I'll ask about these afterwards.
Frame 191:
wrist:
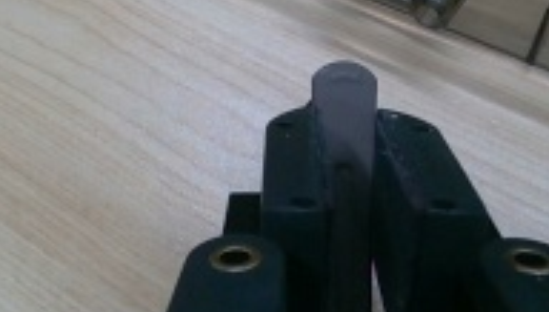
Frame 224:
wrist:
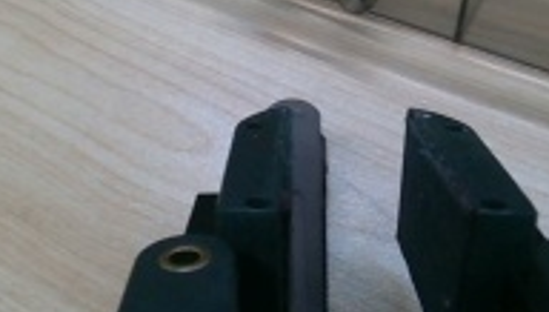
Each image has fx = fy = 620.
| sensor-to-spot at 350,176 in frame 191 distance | 0.091 meters |
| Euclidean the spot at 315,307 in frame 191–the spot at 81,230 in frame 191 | 0.072 meters |
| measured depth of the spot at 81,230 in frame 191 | 0.132 meters |
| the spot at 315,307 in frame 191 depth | 0.076 meters |
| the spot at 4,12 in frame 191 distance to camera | 0.170 meters |
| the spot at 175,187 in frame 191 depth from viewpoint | 0.136 meters |
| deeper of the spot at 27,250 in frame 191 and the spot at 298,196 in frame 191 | The spot at 27,250 in frame 191 |
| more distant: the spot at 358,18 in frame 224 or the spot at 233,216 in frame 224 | The spot at 358,18 in frame 224 |
